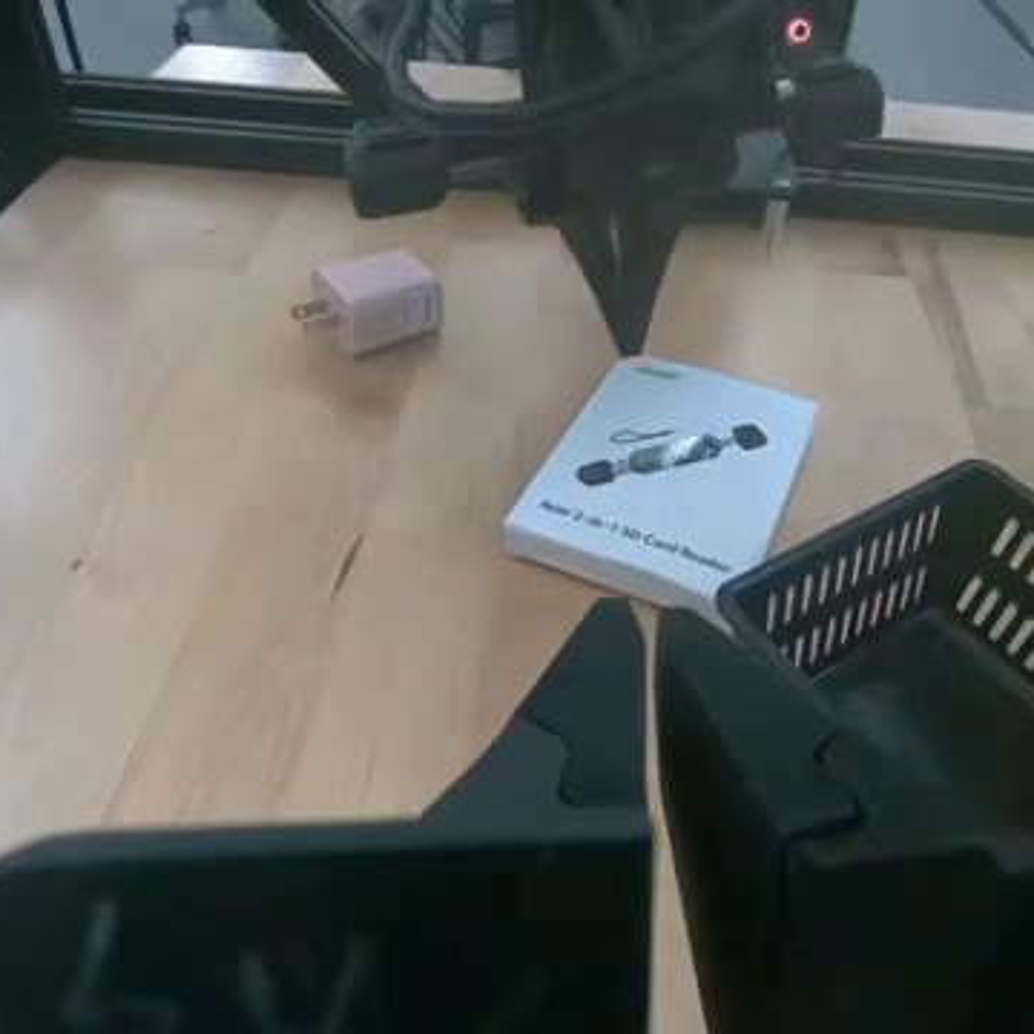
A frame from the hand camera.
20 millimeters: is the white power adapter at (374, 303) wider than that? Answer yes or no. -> Yes.
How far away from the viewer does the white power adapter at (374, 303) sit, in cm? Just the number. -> 39.0
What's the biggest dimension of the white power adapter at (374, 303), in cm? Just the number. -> 6.4
